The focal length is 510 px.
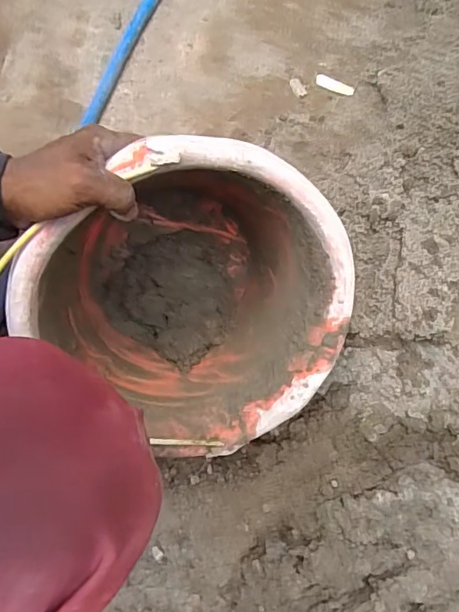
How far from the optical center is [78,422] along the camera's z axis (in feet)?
0.678

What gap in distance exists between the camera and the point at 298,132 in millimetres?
707

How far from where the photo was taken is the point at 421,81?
2.036 ft

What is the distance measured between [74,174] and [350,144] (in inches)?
17.08

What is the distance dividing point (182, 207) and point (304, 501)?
35.3cm

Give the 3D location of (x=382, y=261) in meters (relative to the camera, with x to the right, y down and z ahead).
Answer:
(0.170, -0.049, 0.549)

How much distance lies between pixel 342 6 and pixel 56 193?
2.003ft

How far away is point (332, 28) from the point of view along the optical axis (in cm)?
74.8

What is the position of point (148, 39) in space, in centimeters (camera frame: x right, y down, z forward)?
(-12.1, -40.6, 78.9)

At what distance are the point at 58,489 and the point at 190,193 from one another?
1.463 feet

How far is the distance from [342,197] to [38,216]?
1.167 feet

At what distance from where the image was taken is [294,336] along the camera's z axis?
526mm

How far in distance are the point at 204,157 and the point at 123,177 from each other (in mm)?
64

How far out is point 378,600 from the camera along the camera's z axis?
1.497 feet

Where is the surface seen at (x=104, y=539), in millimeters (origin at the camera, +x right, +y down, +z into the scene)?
(-49, 92, 205)

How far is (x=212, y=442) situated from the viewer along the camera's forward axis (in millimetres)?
485

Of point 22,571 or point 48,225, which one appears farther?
point 48,225

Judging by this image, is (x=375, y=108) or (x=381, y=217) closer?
(x=381, y=217)

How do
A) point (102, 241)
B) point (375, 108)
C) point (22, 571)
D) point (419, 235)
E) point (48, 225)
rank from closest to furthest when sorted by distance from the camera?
point (22, 571)
point (48, 225)
point (419, 235)
point (102, 241)
point (375, 108)

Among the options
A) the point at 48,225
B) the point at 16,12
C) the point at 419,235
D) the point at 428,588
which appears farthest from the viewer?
the point at 16,12

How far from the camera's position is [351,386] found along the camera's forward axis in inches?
22.32

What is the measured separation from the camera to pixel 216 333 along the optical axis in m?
0.618

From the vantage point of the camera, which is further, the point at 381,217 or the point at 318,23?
the point at 318,23
